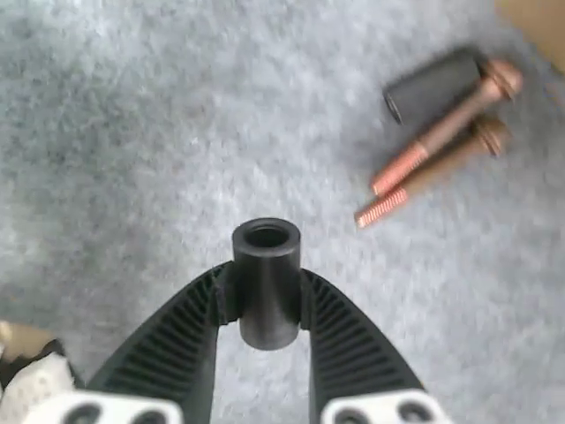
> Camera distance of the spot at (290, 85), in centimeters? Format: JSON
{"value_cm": 17.3}
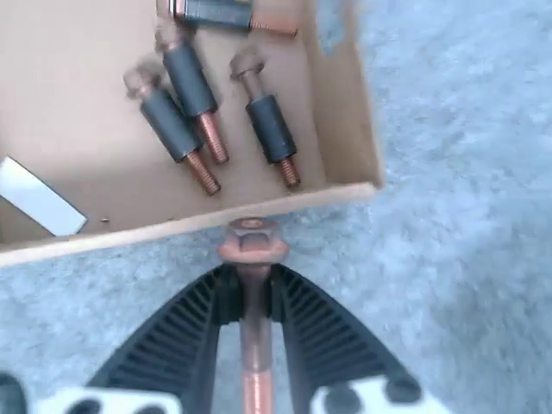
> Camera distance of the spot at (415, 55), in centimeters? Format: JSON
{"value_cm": 23.6}
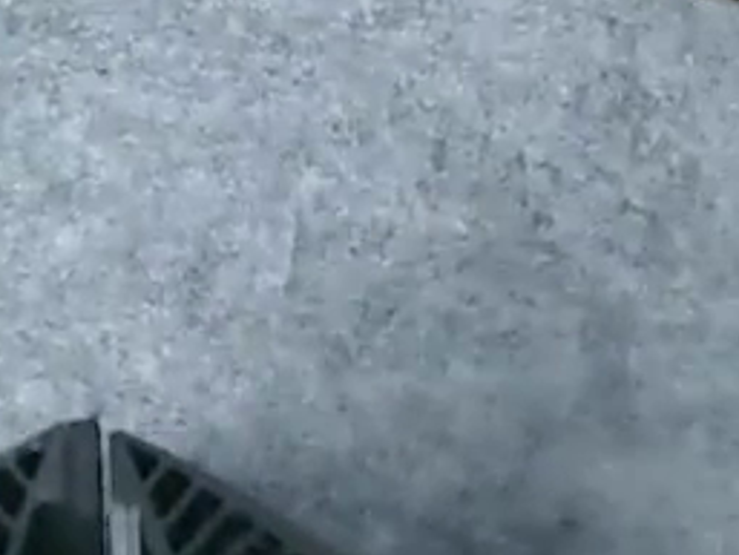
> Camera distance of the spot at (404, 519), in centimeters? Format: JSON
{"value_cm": 18.7}
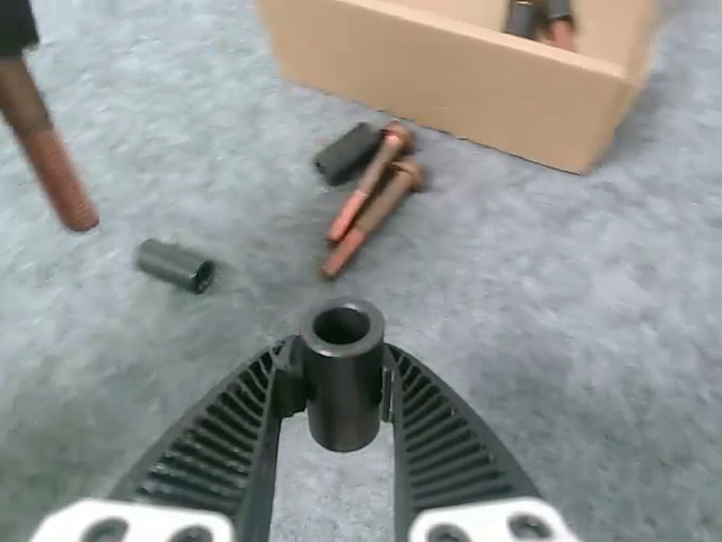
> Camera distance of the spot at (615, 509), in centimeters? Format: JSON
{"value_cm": 19.9}
